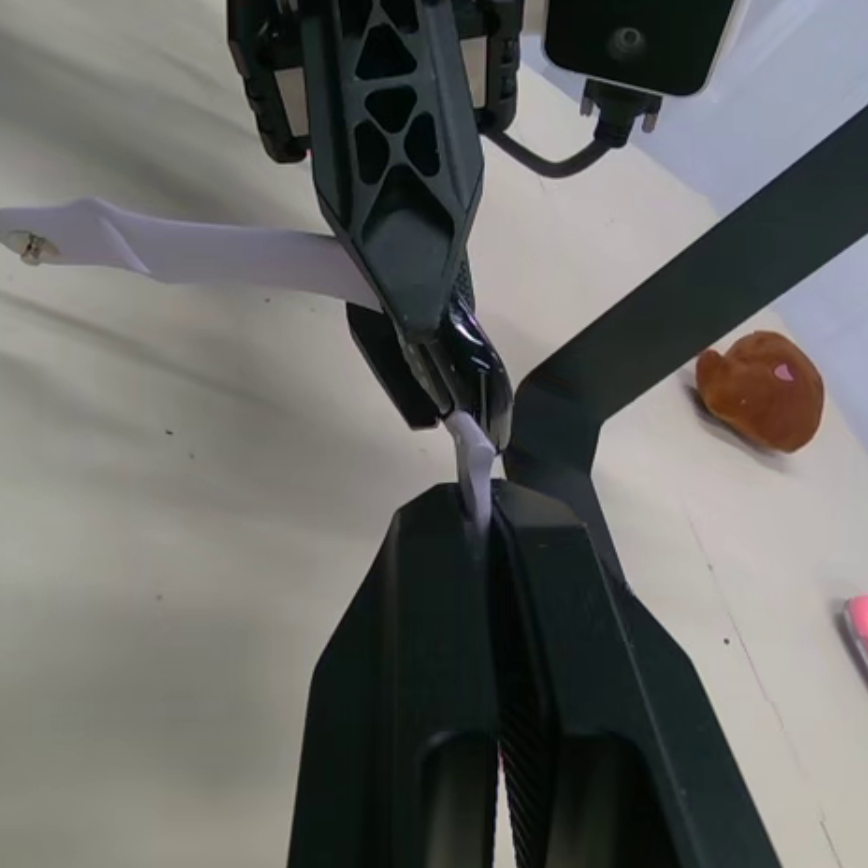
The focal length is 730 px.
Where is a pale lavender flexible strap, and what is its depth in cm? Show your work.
Location: (88, 231)
Opposite edges: (180, 283), (189, 224)
Size in pixels = sqrt((189 - 180)^2 + (283 - 224)^2) = 60 px
Actual size: about 1.1 cm
Depth = focal length * actual size / size in pixels = 730 * 1.1 / 60 = 13.4 cm
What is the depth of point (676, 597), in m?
0.316
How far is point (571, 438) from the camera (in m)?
0.310
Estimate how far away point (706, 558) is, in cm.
35.4
